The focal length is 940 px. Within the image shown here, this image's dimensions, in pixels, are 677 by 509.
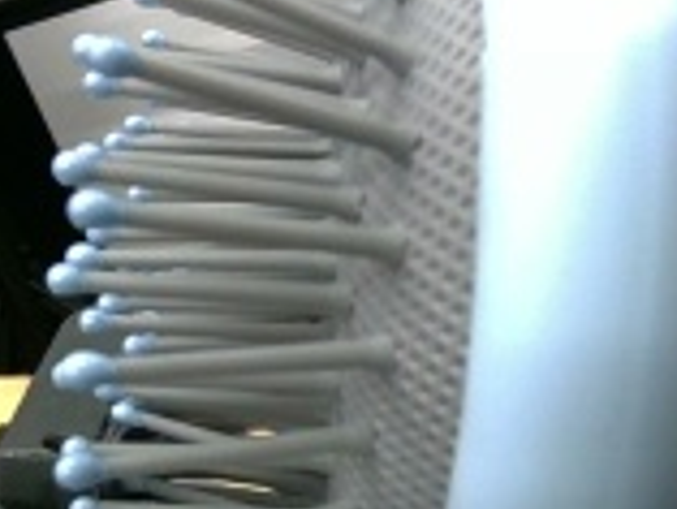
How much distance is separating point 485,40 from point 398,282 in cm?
2.0

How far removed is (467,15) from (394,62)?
0.034 ft

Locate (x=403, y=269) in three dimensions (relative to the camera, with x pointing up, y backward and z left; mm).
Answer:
(-1, -74, -5)

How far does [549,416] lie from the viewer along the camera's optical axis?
59 mm

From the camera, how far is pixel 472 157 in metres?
0.065

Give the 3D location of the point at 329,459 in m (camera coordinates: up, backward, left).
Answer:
(-0.018, -0.082, 0.001)

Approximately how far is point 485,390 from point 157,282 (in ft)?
0.124

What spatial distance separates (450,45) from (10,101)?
1376 mm

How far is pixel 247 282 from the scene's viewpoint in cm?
8.6

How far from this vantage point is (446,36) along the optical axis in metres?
0.071

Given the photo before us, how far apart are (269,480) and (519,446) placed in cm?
3.1

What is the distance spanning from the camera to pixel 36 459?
0.275 feet

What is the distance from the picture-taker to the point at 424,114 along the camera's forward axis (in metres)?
0.073

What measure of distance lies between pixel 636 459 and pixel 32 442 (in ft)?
0.180

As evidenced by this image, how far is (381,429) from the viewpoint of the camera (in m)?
0.075

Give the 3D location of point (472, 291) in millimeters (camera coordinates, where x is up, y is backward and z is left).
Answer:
(-3, -63, -9)

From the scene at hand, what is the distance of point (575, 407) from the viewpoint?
5.8 cm

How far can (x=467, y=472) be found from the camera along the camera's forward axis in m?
0.062
